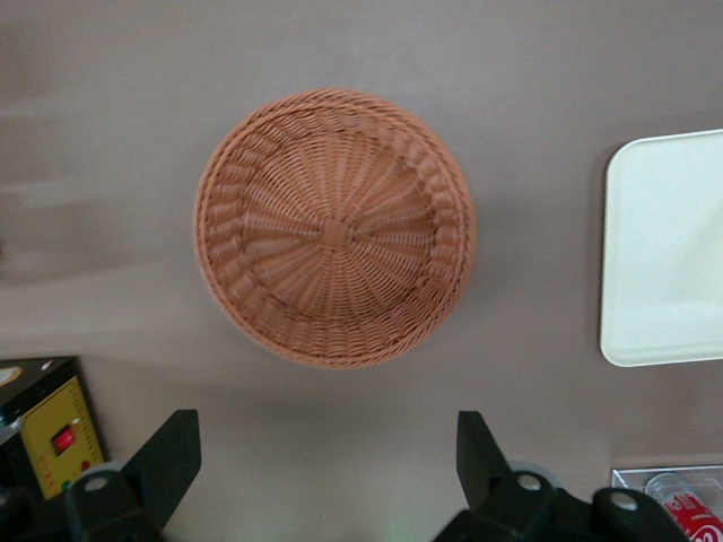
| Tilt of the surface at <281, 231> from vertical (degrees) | 89 |
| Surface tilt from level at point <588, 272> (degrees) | 0 |
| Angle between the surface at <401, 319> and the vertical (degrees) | 35 |
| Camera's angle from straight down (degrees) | 17 |
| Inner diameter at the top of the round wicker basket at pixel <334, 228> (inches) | 10.7 |
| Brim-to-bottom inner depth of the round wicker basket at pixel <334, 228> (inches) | 1.9 |
